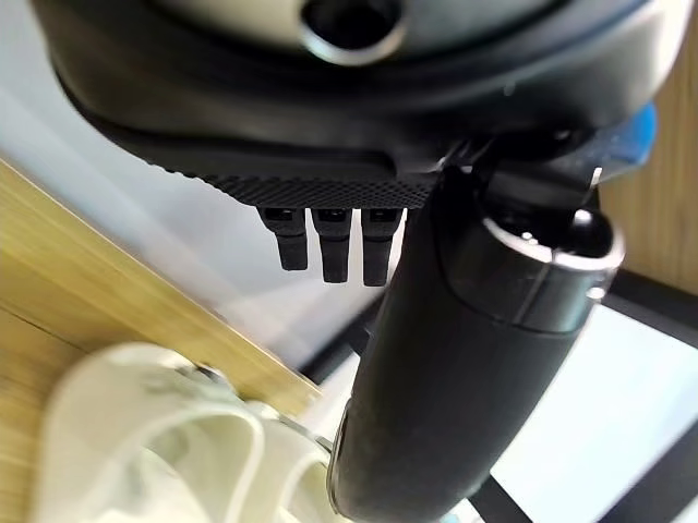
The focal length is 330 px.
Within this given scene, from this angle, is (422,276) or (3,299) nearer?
(422,276)

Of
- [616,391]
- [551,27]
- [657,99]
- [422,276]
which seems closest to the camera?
[551,27]

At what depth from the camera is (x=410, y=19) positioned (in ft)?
0.118

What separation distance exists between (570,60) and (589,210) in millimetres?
25

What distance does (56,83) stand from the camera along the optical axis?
0.681 feet

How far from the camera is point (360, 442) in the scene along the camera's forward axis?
8.8 centimetres

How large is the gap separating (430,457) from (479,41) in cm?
8.2

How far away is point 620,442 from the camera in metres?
0.212

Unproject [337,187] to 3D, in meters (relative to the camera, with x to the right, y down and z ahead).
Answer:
(-0.007, -0.022, 0.082)

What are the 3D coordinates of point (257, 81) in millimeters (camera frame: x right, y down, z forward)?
(-14, -26, 43)

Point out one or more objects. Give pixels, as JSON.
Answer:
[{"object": "cream slippers", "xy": [164, 437]}]

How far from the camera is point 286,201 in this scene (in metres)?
0.090

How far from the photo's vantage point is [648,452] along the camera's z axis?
198 mm

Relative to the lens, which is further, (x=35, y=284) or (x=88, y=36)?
(x=35, y=284)

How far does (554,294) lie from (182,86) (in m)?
0.061

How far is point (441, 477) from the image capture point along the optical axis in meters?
0.084

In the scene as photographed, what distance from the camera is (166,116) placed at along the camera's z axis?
0.160 ft

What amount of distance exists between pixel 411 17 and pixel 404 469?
9.1 cm
